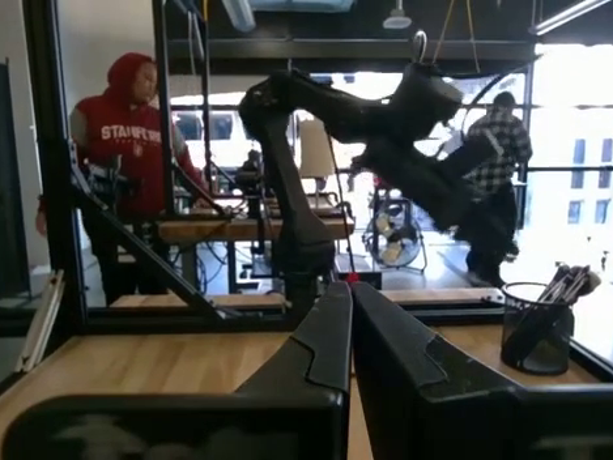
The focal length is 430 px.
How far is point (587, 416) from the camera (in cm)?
3.5
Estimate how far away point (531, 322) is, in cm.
55.1
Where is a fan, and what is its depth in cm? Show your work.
Pixel: (395, 229)
Opposite edges: (366, 233), (420, 233)
Size in pixels = 420 - 366 = 54 px
Real size ≈ 50.6 cm
Distance = focal length × real size / size in pixels = 430 × 50.6 / 54 = 402.9 cm
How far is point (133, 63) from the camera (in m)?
1.79
